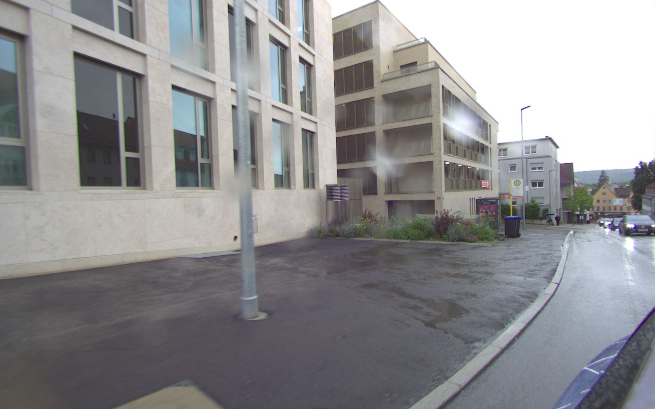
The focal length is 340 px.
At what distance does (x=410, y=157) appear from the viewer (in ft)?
89.3

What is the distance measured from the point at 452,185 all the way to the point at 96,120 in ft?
83.0

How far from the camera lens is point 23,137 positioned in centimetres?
718

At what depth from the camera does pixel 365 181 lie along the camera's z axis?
1172 inches

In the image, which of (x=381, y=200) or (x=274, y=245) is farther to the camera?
(x=381, y=200)

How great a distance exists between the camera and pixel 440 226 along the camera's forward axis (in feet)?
51.5

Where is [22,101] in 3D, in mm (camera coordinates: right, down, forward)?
(-6485, -2063, 7293)

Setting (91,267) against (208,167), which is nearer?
(91,267)

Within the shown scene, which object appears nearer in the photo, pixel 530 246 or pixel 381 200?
pixel 530 246

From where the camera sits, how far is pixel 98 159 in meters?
8.73

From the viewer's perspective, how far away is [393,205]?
31.1 meters

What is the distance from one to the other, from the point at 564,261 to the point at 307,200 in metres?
11.7

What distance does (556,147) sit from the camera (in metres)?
61.8

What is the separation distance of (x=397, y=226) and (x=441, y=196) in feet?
33.1

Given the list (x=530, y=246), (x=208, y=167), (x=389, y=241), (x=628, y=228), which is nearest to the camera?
(x=208, y=167)

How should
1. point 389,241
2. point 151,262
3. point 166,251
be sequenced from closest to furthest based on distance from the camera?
point 151,262
point 166,251
point 389,241

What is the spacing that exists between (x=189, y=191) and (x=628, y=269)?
1232 cm

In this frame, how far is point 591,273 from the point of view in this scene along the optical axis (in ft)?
26.0

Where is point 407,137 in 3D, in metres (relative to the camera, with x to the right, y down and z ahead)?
(7.56, -5.47, 30.29)

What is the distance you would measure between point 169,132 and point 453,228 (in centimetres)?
1214

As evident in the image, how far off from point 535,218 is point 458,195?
103 feet

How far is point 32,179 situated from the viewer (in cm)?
741

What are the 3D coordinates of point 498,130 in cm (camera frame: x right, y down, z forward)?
(2428, -943, 4695)
